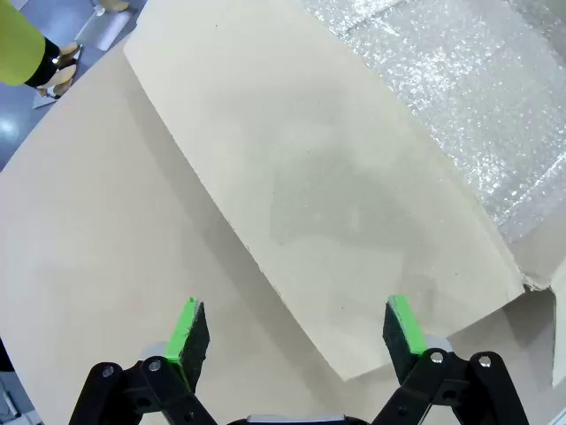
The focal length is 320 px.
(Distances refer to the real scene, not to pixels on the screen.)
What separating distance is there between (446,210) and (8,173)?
0.469 m

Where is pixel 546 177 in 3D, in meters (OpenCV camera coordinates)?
(0.214, -0.032, 0.195)

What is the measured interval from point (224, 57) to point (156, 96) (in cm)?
7.0

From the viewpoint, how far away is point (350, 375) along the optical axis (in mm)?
182

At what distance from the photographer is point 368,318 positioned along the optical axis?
169 mm

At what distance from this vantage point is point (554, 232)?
0.149 m

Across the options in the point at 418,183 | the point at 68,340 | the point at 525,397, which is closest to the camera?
the point at 418,183

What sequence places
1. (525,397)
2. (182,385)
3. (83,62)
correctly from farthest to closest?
(83,62) > (525,397) > (182,385)

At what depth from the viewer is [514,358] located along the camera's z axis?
205 mm

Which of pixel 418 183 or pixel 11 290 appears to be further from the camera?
pixel 11 290

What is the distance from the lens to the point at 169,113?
217mm

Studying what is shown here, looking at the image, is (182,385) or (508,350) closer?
(182,385)

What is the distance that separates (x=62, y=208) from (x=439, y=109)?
1.209 feet

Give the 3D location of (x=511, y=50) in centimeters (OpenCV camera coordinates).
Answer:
(21.8, -15.9, 21.9)

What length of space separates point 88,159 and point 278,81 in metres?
0.223

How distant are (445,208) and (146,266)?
23.4cm

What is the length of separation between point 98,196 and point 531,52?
448 mm

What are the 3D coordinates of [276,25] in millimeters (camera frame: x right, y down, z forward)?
(-4, -112, 164)

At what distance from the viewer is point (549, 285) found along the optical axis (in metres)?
0.117

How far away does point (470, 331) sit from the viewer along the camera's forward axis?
21.5 centimetres

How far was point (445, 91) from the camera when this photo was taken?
0.228m

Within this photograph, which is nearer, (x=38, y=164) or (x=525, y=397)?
(x=525, y=397)

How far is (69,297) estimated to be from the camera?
0.886 feet
